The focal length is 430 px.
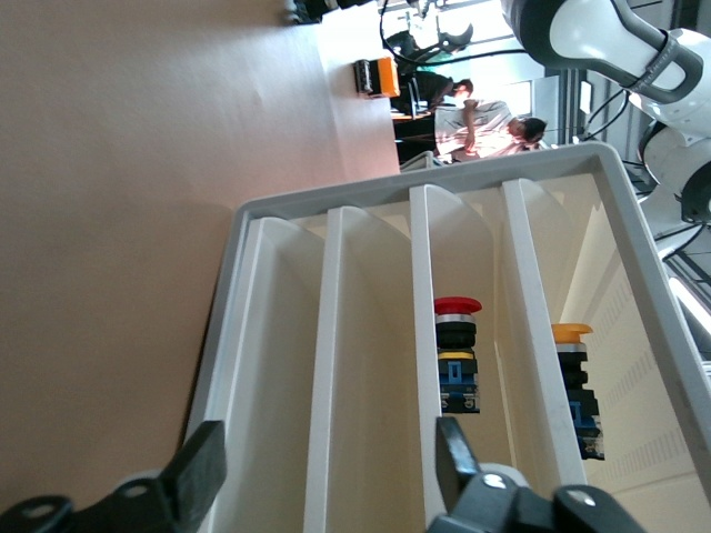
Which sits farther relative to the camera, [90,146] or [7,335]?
[90,146]

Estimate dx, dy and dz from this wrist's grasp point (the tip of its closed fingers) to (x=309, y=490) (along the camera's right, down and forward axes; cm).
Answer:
(-1.7, 5.8, 7.2)

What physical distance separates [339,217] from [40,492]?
234 mm

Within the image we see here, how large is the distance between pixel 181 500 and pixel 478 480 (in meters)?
0.080

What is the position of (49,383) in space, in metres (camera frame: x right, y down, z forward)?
(-0.135, 0.049, 0.186)

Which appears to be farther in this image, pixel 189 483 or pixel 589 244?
pixel 589 244

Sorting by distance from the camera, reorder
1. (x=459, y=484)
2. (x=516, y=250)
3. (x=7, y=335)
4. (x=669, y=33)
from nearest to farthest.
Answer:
1. (x=459, y=484)
2. (x=7, y=335)
3. (x=516, y=250)
4. (x=669, y=33)

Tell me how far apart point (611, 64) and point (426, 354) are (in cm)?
39.3

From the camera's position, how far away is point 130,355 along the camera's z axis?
23.2 cm

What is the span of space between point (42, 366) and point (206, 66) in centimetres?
25.1

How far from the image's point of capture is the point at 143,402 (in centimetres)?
23.9

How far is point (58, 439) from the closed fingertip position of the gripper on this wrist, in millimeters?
124

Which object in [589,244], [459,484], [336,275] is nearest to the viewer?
[459,484]

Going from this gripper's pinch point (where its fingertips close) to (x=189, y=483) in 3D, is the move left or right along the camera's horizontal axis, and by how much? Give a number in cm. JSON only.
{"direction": "left", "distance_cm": 3.8}

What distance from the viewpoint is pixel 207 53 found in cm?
33.6

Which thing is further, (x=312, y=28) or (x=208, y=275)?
(x=312, y=28)

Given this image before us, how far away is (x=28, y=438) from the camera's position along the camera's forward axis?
17.5cm

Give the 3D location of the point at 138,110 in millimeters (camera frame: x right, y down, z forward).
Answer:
(-132, -96, 255)

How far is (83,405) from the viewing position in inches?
7.91

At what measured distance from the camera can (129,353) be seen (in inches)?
9.14

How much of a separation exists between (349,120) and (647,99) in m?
0.483

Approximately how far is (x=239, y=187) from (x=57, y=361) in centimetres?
21.3

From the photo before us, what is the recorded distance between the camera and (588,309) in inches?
14.07

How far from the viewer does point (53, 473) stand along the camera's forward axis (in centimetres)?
18.4

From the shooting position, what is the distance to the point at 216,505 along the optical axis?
24.9 cm

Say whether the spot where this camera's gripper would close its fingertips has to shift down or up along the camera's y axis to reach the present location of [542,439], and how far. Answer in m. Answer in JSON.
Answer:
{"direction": "down", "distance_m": 0.029}

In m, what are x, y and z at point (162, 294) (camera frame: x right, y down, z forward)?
(-0.120, 0.014, 0.262)
